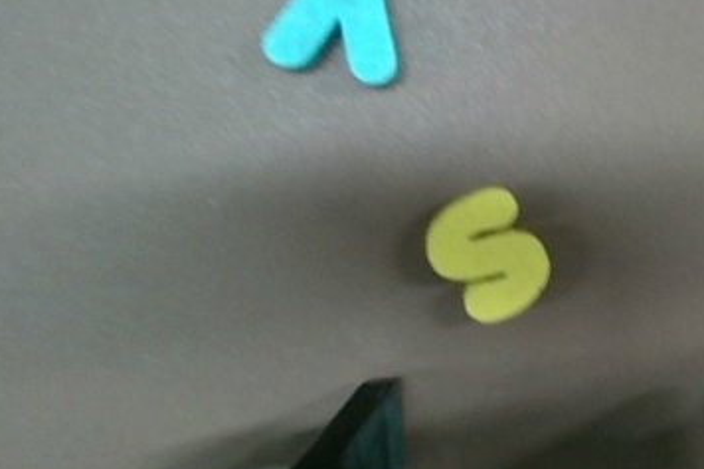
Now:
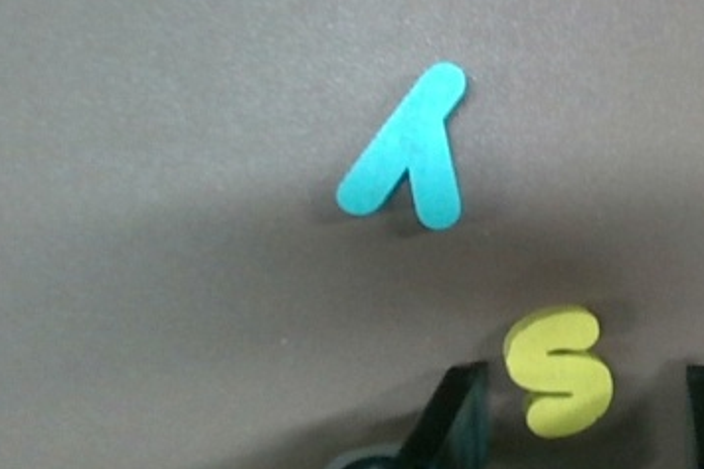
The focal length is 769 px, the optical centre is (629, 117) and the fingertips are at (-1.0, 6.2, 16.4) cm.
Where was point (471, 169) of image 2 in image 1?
[408, 24]
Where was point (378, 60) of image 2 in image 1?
out of view
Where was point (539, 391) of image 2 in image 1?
[471, 279]
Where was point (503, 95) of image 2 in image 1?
out of view
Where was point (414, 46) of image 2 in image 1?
out of view
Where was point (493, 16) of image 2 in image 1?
out of view
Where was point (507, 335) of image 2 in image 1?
[428, 228]
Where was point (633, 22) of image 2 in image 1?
out of view
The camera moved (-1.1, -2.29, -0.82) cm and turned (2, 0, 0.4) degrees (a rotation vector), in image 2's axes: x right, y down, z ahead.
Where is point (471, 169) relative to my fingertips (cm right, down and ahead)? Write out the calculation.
Same point in image 1: (408, 24)
Lens distortion: small
Corrected for the turn = (408, 24) rotated by (-2, 0, -0.4) degrees = (408, 53)
Shift in y = 53 - 169 = -116 px
Pixels from centre = 53 - 117 = -64 px
Depth = (focal length · move down - pixels from centre · move ahead) / shift = (769 · (-2.29) - (-64) · (-0.82)) / (-116) = (-1761.01 - 52.48) / (-116) = -1813.49 / (-116) = 15.6 cm
Right of the camera = (x - centre x) · depth / focal length = (471 - 629) · 15.6 / 769 = -3.2 cm
Down from the camera = (y - centre y) · depth / focal length = (169 - 117) · 15.6 / 769 = 1.1 cm
From the fingertips = (right, down, depth) - fingertips = (-3.2, 1.1, 15.6) - (-1.0, 6.2, 16.4) = (-2.2, -5.1, -0.8) cm
Would the fingertips close on that exact spot? no
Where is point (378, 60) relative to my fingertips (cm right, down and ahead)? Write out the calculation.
Same point in image 1: out of view, so can't triangulate
Estimated depth ≈ 15.5 cm
Right of the camera = (x - centre x) · depth / focal length = (378 - 629) · 15.5 / 769 = -5.1 cm
Down from the camera = (y - centre y) · depth / focal length = (60 - 117) · 15.5 / 769 = -1.1 cm
From the fingertips = (right, down, depth) - fingertips = (-5.1, -1.1, 15.5) - (-1.0, 6.2, 16.4) = (-4.1, -7.3, -0.9) cm
Would the fingertips close on that exact spot? no
